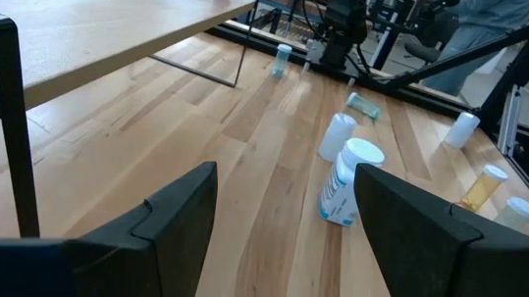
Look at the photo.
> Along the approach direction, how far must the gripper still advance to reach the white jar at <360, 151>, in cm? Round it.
It's 18 cm.
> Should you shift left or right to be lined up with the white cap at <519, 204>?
For the white cap at <519, 204>, it's right.
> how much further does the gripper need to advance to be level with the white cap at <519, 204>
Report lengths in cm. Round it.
That'd be 20 cm.
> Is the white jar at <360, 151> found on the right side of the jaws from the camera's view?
yes
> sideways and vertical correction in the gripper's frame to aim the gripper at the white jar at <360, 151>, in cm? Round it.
Go 8 cm right and 7 cm down.
